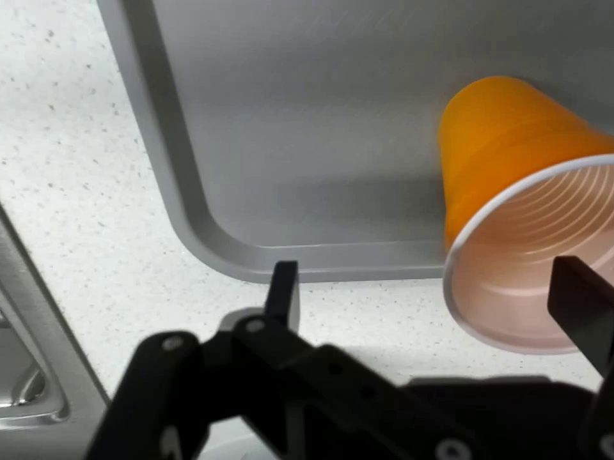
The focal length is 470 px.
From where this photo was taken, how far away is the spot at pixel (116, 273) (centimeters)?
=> 34.3 cm
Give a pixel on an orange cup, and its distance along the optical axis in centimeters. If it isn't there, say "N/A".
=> (492, 140), 17.6 cm
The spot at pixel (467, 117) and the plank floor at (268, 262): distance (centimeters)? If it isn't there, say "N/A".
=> N/A
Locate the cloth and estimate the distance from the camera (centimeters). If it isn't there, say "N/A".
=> N/A
